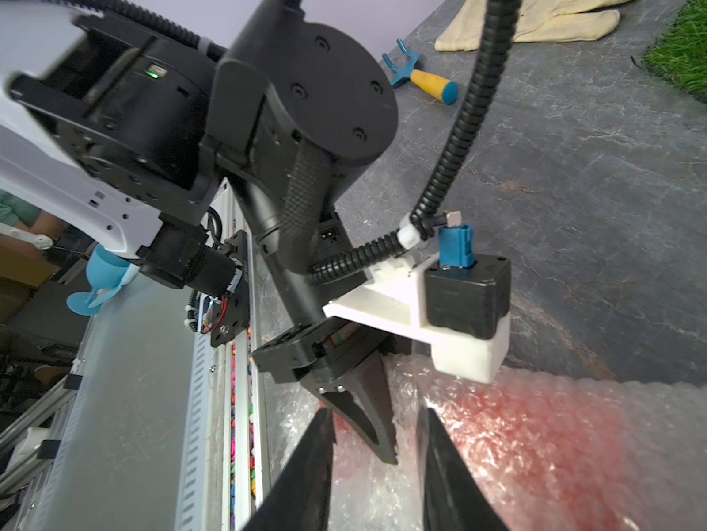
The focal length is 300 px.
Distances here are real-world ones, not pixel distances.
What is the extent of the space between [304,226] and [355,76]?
61 mm

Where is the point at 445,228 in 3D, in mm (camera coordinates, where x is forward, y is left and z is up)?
(125, -40, 15)

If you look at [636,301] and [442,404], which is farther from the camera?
[636,301]

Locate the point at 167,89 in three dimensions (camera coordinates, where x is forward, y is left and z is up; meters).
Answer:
(0.151, 0.091, 0.081)

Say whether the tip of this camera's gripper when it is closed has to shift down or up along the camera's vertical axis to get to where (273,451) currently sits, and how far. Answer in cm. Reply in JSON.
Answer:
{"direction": "down", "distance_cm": 12.7}

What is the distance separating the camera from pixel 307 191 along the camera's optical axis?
0.357 ft

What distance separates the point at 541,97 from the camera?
0.30m

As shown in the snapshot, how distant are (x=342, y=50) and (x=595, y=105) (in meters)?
0.28

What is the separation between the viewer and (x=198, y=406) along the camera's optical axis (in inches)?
16.31

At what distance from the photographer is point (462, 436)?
145 mm

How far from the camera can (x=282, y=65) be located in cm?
10.5

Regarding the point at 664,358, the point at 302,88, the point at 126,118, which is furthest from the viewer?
the point at 664,358

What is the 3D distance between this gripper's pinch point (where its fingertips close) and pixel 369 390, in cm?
7.5

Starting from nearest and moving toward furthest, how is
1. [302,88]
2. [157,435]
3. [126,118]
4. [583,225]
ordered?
[302,88], [126,118], [583,225], [157,435]

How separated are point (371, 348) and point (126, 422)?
531mm

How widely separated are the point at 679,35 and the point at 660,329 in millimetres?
238

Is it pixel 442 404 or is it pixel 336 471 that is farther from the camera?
pixel 336 471

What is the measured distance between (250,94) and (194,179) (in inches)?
2.77

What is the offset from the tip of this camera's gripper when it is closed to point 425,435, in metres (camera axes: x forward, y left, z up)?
(-0.014, -0.014, 0.005)

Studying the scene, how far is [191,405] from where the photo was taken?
423 millimetres

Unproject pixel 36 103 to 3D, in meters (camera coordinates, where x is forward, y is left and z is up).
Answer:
(0.134, 0.134, 0.064)

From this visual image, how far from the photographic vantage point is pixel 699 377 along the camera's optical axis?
0.16 metres

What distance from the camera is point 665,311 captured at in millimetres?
177

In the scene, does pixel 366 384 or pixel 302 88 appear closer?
pixel 302 88

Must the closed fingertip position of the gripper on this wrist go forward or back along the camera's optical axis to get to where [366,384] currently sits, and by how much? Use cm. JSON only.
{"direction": "forward", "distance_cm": 7.3}

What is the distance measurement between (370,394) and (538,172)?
24.2cm

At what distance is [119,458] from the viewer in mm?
468
